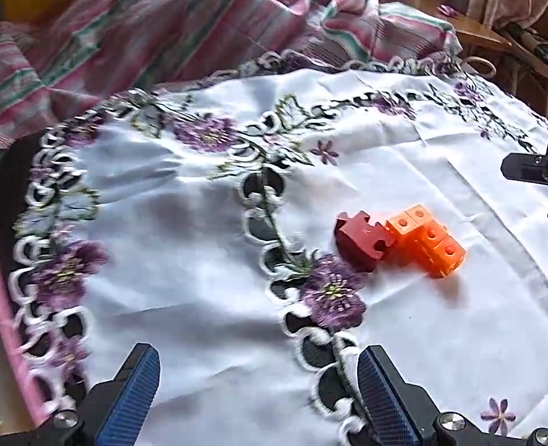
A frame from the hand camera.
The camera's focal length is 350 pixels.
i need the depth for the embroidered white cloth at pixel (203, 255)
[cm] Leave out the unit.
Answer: 24.2
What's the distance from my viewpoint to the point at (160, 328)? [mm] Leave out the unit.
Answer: 201
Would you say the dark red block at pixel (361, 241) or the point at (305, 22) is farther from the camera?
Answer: point at (305, 22)
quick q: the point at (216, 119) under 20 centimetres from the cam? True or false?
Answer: false
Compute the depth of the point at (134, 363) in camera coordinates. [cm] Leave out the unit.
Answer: 9.6
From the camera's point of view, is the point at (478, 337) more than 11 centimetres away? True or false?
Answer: true
